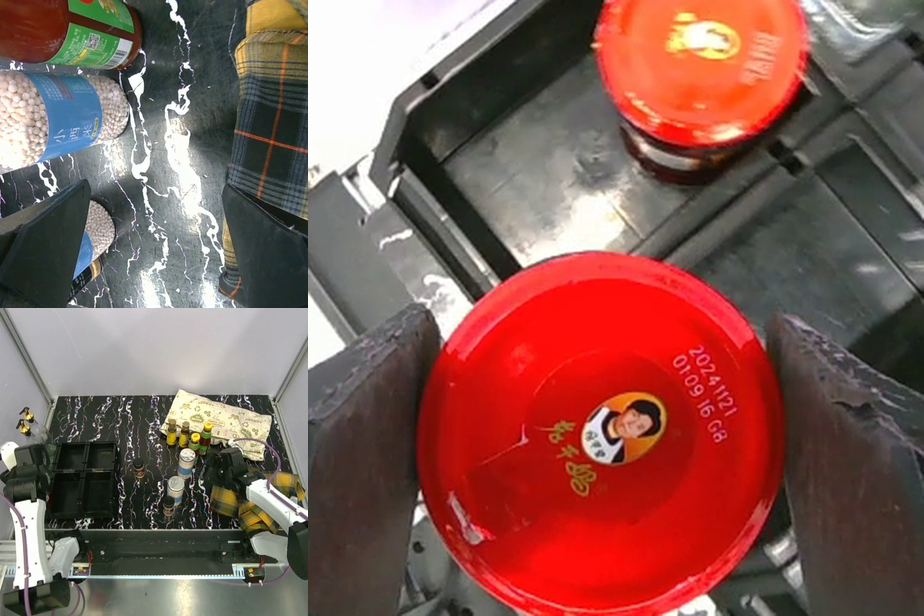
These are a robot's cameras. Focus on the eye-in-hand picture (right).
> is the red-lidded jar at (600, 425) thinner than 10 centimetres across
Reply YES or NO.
YES
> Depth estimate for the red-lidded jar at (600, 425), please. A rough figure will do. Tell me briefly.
From where the picture was taken, the red-lidded jar at (600, 425) is about 12 centimetres away.
